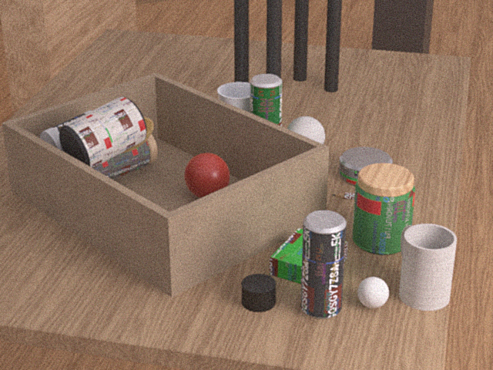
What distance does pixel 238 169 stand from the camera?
1.548m

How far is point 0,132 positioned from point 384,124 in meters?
0.692

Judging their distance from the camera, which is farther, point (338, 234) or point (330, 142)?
point (330, 142)

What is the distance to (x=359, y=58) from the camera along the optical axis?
6.704ft

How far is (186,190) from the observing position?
4.995ft

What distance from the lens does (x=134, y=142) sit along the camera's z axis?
1415 millimetres

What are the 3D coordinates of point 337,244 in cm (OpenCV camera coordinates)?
(11.1, 7.3, 117.3)

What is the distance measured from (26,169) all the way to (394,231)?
559mm

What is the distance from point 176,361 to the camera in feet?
3.867

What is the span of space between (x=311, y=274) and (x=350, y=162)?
382mm

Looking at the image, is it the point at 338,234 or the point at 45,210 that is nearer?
the point at 338,234

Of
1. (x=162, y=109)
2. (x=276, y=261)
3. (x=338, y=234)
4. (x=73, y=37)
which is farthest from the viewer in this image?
(x=73, y=37)

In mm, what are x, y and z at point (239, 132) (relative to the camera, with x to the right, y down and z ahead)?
(-10, -82, 1514)

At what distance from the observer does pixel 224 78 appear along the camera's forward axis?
6.381ft

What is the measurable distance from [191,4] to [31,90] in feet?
5.056

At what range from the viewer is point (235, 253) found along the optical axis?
1.328 metres

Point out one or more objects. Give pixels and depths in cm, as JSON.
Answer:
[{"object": "jar", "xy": [382, 207], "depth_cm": 131.5}, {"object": "mug", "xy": [427, 266], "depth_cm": 120.9}]

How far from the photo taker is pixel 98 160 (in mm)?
1380
